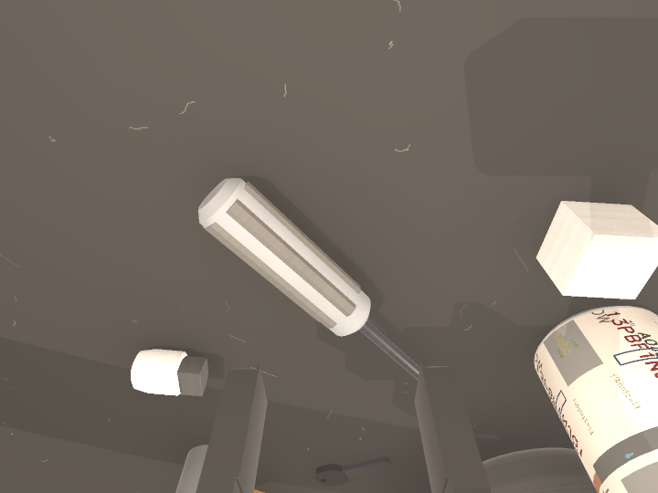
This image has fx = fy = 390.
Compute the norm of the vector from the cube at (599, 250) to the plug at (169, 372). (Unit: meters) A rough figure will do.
0.17 m
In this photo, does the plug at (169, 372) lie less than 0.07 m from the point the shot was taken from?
No
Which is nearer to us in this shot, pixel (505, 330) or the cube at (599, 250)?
The cube at (599, 250)
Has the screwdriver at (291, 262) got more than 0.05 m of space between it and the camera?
Yes
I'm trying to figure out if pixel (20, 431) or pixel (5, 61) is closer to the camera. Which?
Pixel (5, 61)
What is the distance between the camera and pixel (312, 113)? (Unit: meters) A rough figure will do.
0.12 m
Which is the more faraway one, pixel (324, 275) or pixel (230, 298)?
Pixel (230, 298)
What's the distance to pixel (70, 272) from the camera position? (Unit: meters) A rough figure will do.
0.16 m
